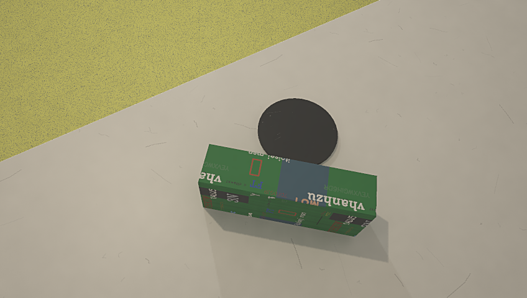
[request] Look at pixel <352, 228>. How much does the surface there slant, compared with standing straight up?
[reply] 0 degrees
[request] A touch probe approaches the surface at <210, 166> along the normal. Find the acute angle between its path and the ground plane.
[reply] 90 degrees
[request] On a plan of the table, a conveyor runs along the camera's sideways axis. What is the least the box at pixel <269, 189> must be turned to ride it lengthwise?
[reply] 10 degrees
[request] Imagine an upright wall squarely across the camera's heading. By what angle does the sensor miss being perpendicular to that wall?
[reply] 29 degrees
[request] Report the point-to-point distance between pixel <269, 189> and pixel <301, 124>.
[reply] 13.2 cm
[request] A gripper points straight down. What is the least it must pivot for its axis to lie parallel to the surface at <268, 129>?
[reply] 90 degrees
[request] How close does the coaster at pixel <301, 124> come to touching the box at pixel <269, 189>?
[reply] 2.4 cm
